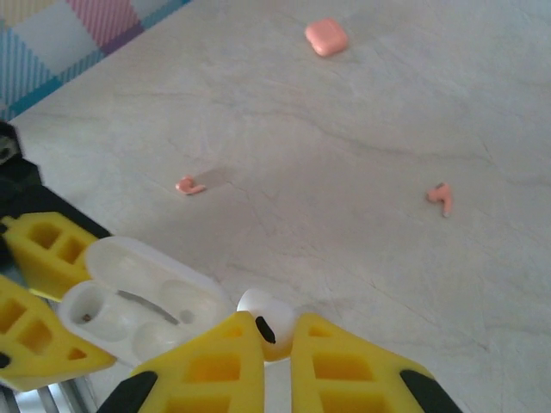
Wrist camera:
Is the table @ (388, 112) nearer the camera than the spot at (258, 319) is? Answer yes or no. no
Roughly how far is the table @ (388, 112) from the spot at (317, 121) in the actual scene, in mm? That's roughly 84 millimeters.
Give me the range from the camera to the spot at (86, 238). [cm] Close to 14.3 centimeters.
